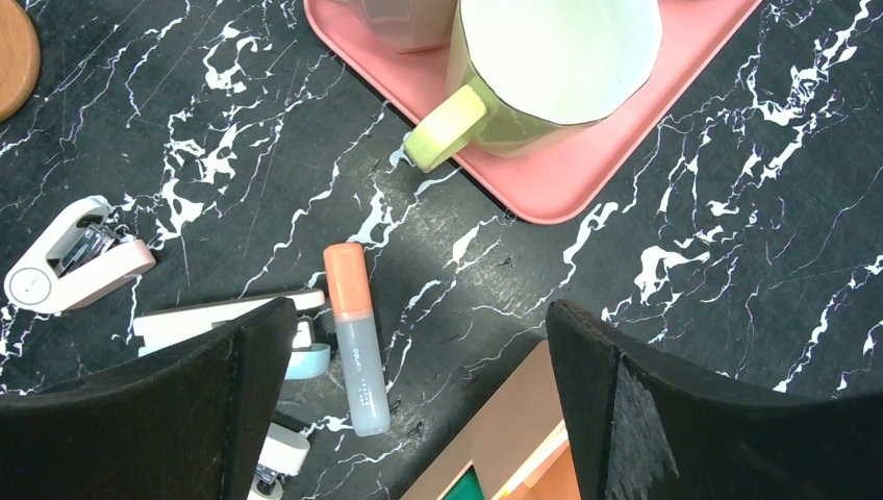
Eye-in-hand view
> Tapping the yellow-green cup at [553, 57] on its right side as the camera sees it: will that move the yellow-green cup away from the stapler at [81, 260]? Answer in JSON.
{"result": "no"}
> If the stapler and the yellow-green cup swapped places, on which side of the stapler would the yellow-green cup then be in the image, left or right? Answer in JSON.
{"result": "left"}
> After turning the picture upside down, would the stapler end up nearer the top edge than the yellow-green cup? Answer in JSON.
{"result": "yes"}
